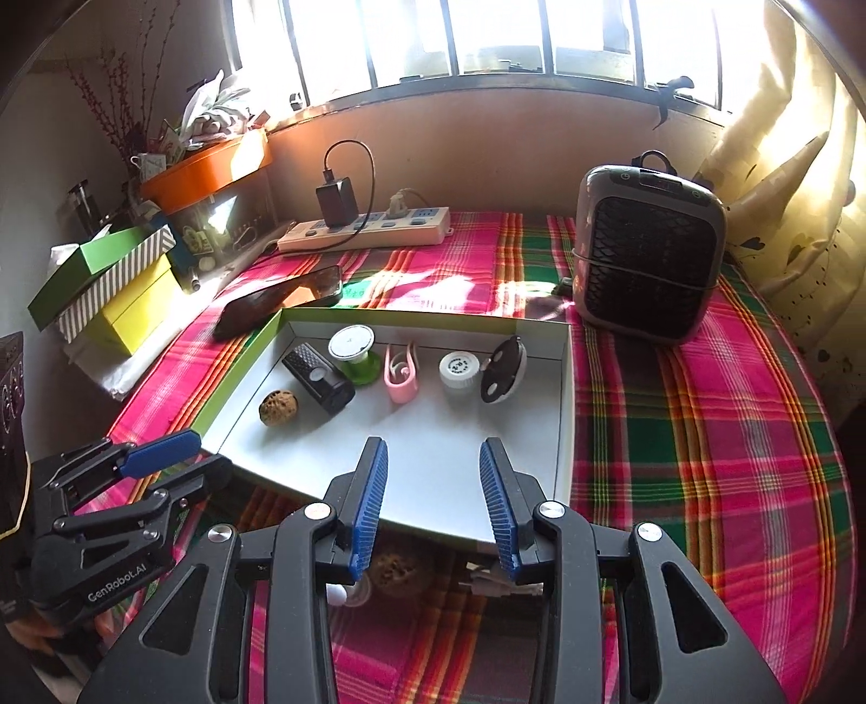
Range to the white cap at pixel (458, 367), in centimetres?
21.6
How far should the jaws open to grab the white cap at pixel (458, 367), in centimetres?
2.6
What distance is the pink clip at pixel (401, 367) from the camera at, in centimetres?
23.3
